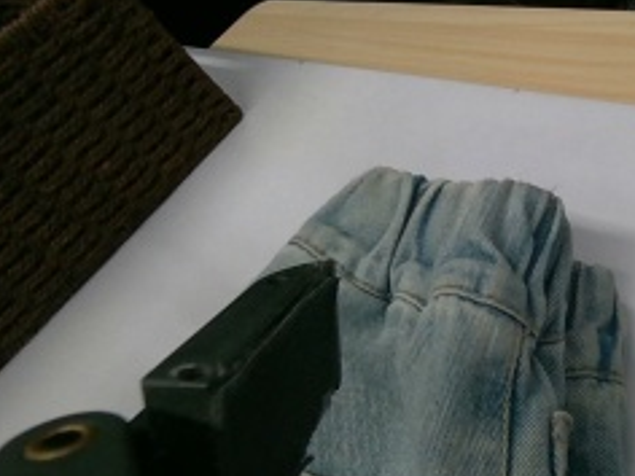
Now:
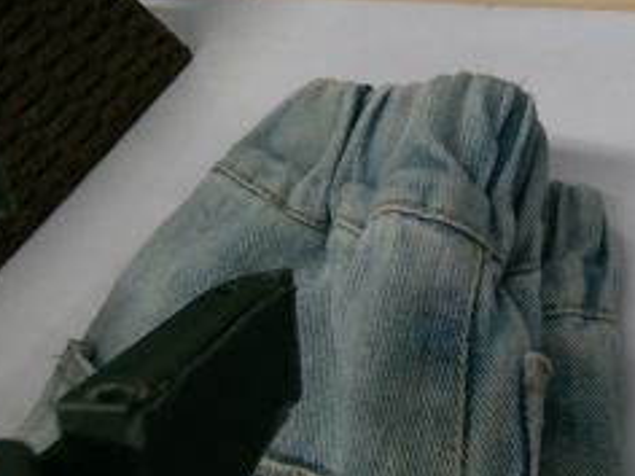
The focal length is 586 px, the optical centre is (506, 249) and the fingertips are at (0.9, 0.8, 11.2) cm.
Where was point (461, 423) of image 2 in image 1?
[505, 466]
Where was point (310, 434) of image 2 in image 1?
[375, 470]
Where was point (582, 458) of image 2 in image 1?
out of view
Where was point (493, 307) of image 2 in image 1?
[529, 374]
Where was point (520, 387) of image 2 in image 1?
[550, 438]
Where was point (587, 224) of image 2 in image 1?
[601, 299]
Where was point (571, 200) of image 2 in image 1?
[589, 278]
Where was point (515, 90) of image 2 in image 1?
[548, 195]
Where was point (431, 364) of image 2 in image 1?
[482, 419]
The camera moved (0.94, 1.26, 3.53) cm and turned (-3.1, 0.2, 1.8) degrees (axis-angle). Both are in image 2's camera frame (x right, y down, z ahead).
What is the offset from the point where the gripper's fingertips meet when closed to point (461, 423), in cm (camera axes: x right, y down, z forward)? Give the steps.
In image 1: (505, 466)
Lens distortion: small
Without the rotation = (505, 466) rotated by (3.1, -0.2, -1.8) degrees = (509, 431)
Shift in x = 509 - 461 = 48 px
Pixels from centre = 509 - 506 = 3 px
Depth = (focal length * move right - pixels from centre * move ahead) / shift = (586 * 0.94 - 3 * 3.53) / 48 = (550.84 - 10.59) / 48 = 540.25 / 48 = 11.3 cm
Right of the camera = (x - centre x) * depth / focal length = (461 - 506) * 11.3 / 586 = -0.9 cm
Down from the camera = (y - centre y) * depth / focal length = (423 - 249) * 11.3 / 586 = 3.4 cm
Offset = (right, down, depth) - fingertips = (-0.9, 3.4, 11.3) - (0.9, 0.8, 11.2) = (-1.8, 2.6, 0.1) cm
Between the fingers? no
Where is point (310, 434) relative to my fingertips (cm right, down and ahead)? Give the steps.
In image 1: (375, 470)
Lens distortion: small
Without the rotation = (375, 470) rotated by (3.1, -0.2, -1.8) degrees = (382, 439)
Shift in x = 382 - 310 = 72 px
Pixels from centre = 382 - 506 = -124 px
Depth = (focal length * move right - pixels from centre * move ahead) / shift = (586 * 0.94 - (-124) * 3.53) / 72 = (550.84 - (-437.72)) / 72 = 988.56 / 72 = 13.7 cm
Right of the camera = (x - centre x) * depth / focal length = (310 - 506) * 13.7 / 586 = -4.6 cm
Down from the camera = (y - centre y) * depth / focal length = (434 - 249) * 13.7 / 586 = 4.3 cm
Offset = (right, down, depth) - fingertips = (-4.6, 4.3, 13.7) - (0.9, 0.8, 11.2) = (-5.5, 3.5, 2.5) cm
Between the fingers? no
